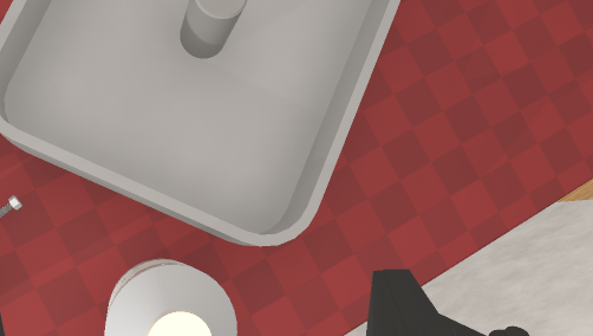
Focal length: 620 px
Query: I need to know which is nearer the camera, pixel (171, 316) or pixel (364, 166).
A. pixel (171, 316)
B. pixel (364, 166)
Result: A.
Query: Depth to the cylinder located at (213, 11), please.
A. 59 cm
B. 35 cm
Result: B.
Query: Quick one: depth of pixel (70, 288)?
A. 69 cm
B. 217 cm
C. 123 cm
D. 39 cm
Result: D.
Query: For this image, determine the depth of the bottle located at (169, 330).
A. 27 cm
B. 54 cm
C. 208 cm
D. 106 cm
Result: A.
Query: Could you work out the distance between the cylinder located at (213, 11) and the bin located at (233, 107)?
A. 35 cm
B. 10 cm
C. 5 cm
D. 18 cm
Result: B.
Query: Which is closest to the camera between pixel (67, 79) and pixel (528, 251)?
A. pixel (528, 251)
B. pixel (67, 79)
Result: B.
